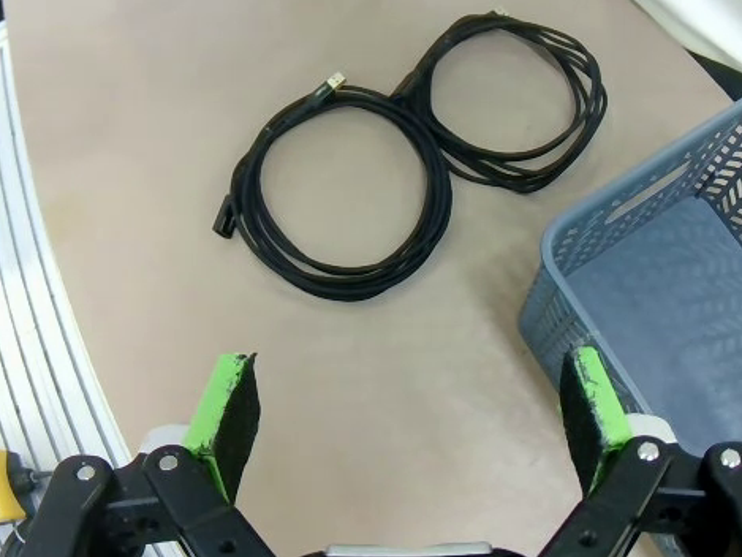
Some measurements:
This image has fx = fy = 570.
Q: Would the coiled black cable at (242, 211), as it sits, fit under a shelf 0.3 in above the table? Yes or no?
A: no
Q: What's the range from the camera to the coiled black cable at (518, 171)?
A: about 17.2 in
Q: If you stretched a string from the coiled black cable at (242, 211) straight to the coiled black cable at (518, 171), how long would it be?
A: about 8.3 in
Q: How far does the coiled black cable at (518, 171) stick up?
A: about 1.0 in
